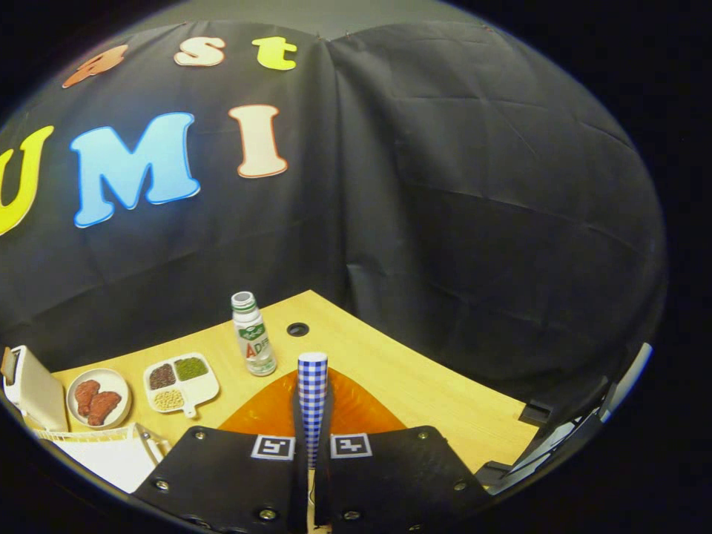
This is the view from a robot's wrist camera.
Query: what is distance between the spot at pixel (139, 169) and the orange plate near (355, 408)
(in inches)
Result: Best guess: 28.4 in.
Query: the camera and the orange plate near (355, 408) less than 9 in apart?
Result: yep
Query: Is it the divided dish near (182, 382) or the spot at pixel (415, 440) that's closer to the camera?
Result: The spot at pixel (415, 440), by the look of it.
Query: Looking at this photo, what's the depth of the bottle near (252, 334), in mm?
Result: The bottle near (252, 334) sits about 345 mm away.
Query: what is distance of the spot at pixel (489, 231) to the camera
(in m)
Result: That's 0.633 m.
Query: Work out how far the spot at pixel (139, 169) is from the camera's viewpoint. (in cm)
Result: Roughly 38.7 cm.
